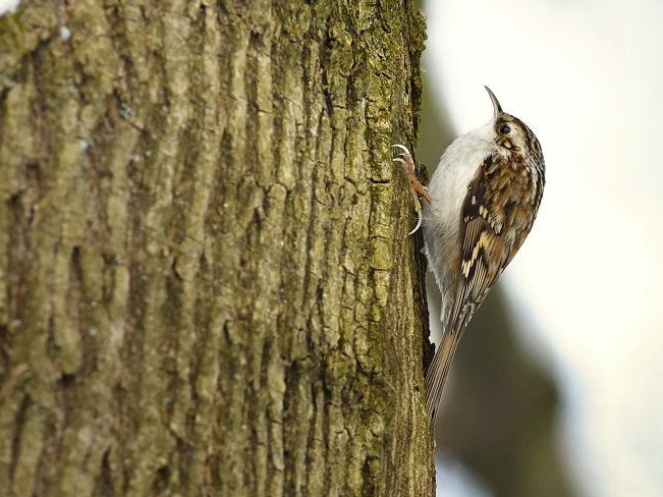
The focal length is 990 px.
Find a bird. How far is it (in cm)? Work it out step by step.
Position in the image: (476, 221)
Edge pixels: (431, 426), (495, 96)
Size in the image = √((495 − 431)² + (426 − 96)²) = 336 px
True size ≈ 11.8 cm
Depth = focal length × true size / size in the image = 990 × 11.8 / 336 = 34.8 cm
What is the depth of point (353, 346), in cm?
21.6
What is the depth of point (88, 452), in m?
0.188
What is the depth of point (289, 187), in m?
0.208
